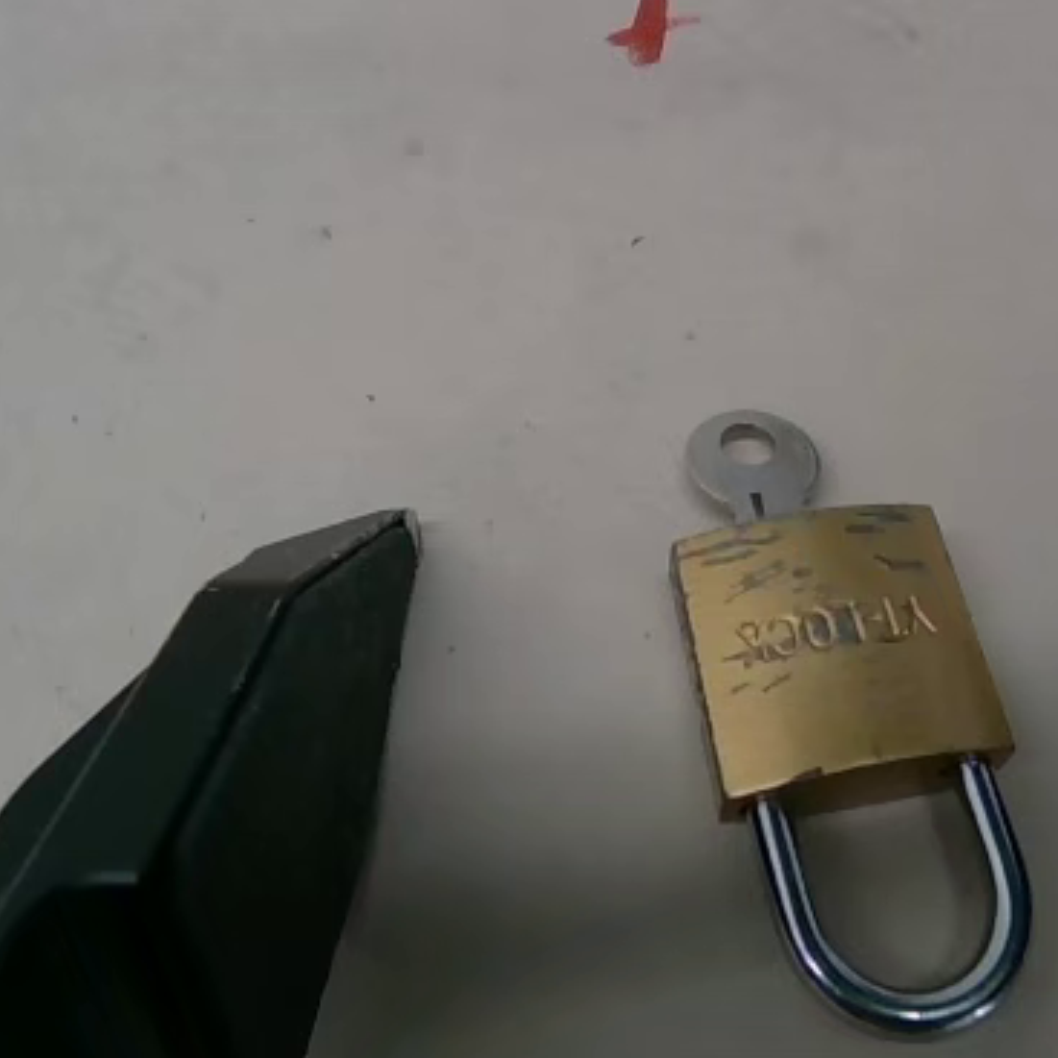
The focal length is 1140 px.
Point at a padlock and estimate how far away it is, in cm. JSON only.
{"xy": [846, 681], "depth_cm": 8.9}
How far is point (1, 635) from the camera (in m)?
0.096
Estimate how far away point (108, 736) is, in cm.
6.4
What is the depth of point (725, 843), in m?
0.090
